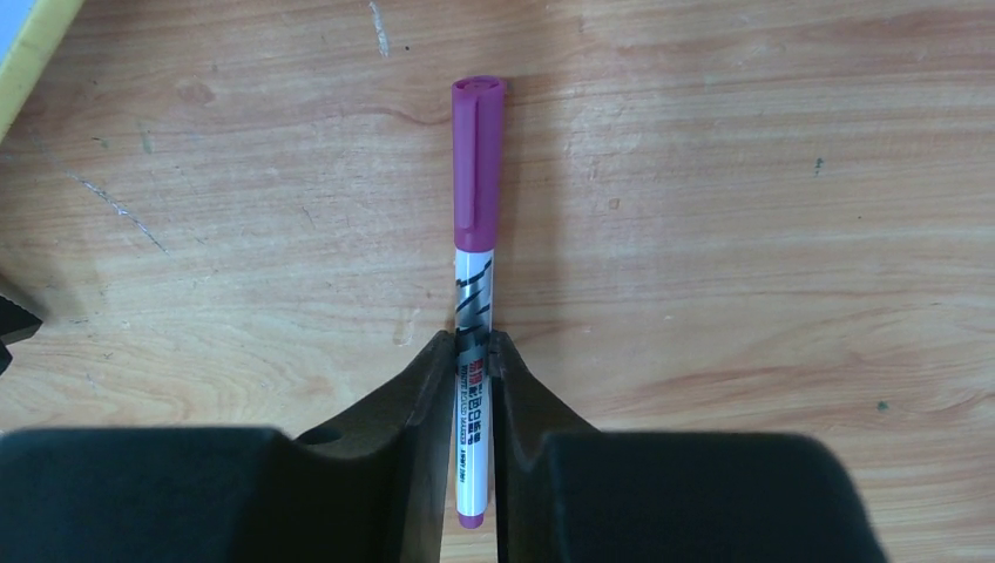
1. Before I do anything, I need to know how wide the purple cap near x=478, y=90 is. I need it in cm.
1.1 cm
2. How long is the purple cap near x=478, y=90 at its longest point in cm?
4.2 cm
